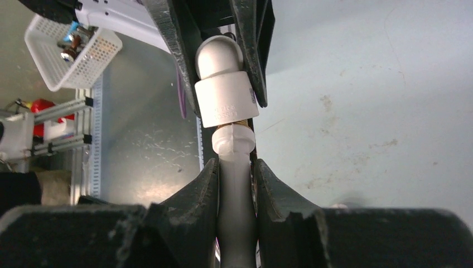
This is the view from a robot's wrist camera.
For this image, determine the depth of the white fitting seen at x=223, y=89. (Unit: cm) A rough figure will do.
14

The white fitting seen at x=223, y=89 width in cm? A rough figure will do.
3

